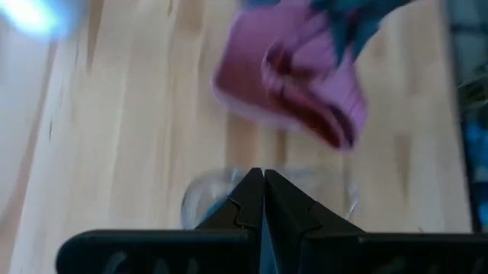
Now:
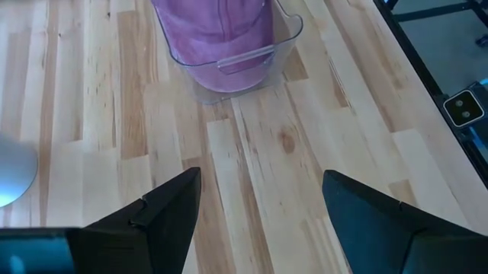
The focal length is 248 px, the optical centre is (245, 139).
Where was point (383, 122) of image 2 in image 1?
[408, 83]
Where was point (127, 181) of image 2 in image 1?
[177, 51]
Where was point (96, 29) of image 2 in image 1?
out of view
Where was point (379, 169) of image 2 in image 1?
[392, 119]
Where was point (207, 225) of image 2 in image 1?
[241, 113]
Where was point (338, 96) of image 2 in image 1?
[381, 47]
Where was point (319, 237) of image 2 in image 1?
[329, 153]
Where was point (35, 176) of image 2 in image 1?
[86, 14]
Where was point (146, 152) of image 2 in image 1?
[200, 31]
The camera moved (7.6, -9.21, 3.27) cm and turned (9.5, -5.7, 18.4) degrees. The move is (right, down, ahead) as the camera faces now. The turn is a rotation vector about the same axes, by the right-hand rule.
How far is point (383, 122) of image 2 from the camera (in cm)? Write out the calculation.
Same point in image 1: (408, 83)
Lens distortion: small
Corrected for the turn = (408, 83) rotated by (-9.5, 5.7, -18.4) degrees = (417, 69)
Shift in y = 69 - 122 = -53 px
Pixels from centre = 69 - 139 = -70 px
Depth = (focal length * move down - pixels from centre * move ahead) / shift = (248 * (-9.21) - (-70) * 3.27) / (-53) = (-2284.08 - (-228.9)) / (-53) = -2055.18 / (-53) = 38.8 cm
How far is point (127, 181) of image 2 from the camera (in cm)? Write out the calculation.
Same point in image 1: (177, 51)
Lens distortion: small
Corrected for the turn = (177, 51) rotated by (-9.5, 5.7, -18.4) degrees = (188, 116)
Shift in y = 116 - 181 = -65 px
Pixels from centre = 116 - 139 = -23 px
Depth = (focal length * move down - pixels from centre * move ahead) / shift = (248 * (-9.21) - (-23) * 3.27) / (-65) = (-2284.08 - (-75.21)) / (-65) = -2208.87 / (-65) = 34.0 cm
